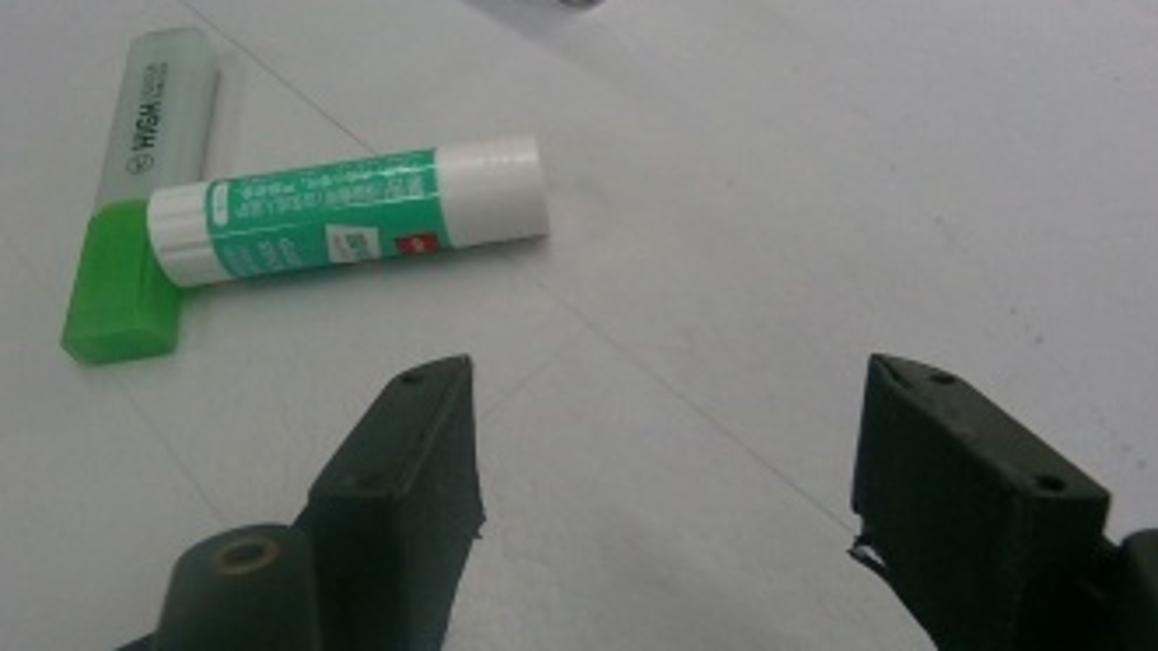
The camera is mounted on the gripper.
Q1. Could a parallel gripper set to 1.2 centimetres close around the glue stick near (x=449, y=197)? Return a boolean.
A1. false

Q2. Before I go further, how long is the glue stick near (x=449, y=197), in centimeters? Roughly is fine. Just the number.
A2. 9

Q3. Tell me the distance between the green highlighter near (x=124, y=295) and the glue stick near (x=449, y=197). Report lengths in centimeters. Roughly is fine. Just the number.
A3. 8

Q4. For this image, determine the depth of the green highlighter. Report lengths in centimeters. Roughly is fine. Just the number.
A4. 18

